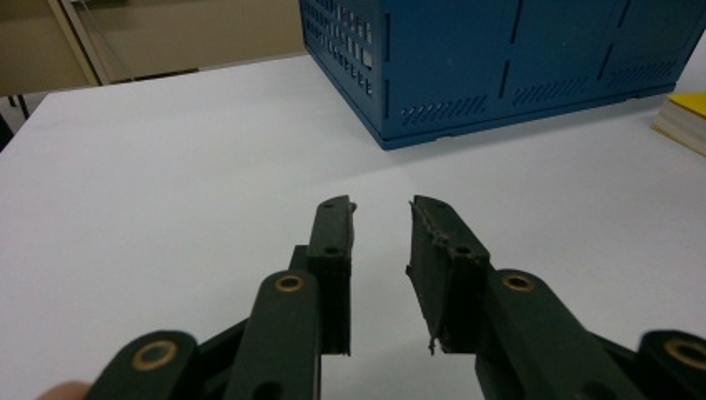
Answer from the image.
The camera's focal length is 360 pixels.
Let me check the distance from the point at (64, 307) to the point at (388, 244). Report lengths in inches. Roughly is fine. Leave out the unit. 6
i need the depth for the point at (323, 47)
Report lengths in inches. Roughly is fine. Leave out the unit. 13
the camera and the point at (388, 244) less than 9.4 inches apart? Yes.
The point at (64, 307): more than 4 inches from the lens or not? Yes.
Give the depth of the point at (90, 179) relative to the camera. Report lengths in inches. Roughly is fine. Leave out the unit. 9
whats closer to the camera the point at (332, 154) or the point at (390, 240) point at (390, 240)
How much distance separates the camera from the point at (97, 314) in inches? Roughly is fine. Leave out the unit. 6
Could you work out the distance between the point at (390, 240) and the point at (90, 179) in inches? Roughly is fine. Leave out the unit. 8
